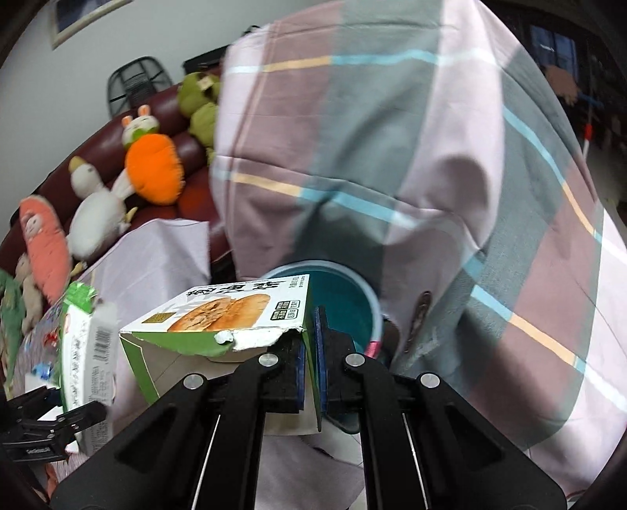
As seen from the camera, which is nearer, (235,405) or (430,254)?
(235,405)

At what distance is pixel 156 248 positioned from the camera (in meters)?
0.45

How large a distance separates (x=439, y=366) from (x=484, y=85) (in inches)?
11.39

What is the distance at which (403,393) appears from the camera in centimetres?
6.6

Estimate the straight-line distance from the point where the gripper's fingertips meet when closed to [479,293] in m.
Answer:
0.18

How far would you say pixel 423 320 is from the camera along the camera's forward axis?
0.756 ft

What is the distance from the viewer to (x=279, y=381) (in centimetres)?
7.1

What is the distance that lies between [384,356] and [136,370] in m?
0.31

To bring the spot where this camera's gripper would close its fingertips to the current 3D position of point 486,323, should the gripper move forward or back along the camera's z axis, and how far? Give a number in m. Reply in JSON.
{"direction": "forward", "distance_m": 0.047}

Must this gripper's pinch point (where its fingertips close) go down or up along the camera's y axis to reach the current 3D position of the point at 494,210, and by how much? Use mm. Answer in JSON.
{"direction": "up", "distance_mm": 72}

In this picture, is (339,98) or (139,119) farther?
(139,119)

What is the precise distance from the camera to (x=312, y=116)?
0.31m

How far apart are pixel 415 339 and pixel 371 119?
0.832ft

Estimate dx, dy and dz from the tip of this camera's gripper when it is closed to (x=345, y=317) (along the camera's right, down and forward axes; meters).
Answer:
(0.062, 0.078, 0.288)

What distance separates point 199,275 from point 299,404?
487 millimetres

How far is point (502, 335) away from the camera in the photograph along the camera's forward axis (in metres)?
0.16

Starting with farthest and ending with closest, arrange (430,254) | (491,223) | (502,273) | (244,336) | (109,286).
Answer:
(109,286)
(430,254)
(502,273)
(491,223)
(244,336)

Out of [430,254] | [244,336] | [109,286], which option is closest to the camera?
[244,336]

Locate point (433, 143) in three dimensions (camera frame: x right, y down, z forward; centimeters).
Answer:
(12.2, -10.8, 19.9)

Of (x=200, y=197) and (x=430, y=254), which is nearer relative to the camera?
(x=430, y=254)

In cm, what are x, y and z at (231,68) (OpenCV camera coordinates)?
(-15.2, -35.6, 34.6)

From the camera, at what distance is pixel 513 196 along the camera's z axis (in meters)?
0.19

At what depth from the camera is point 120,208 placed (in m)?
0.66

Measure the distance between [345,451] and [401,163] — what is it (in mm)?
684

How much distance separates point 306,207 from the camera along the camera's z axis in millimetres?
322

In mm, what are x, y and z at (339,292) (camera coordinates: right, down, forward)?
(50, 68, 409)

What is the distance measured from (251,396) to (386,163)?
0.26 meters
